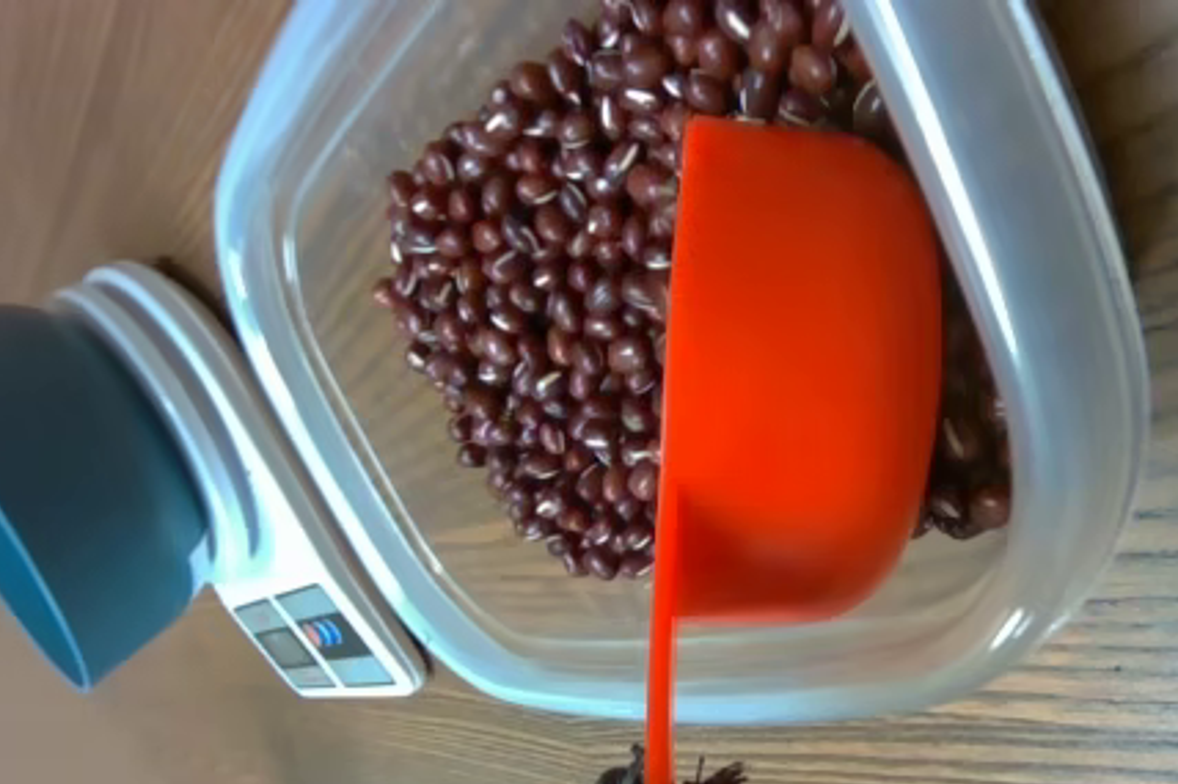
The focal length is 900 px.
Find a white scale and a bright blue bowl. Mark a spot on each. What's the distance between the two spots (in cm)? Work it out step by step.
White scale: at (287, 576), depth: about 38.8 cm
Bright blue bowl: at (17, 414), depth: about 30.5 cm
Gap across the image: about 8.5 cm
Depth gap = 38.8 - 30.5 = 8.3 cm
Total distance = sqrt(gap across the image^2 + depth gap^2) = sqrt(8.5^2 + 8.3^2) = 11.9 cm
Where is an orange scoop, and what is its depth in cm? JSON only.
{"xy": [805, 298], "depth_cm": 10.1}
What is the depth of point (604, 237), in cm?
15.3
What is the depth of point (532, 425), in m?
0.179
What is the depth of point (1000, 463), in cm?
12.0
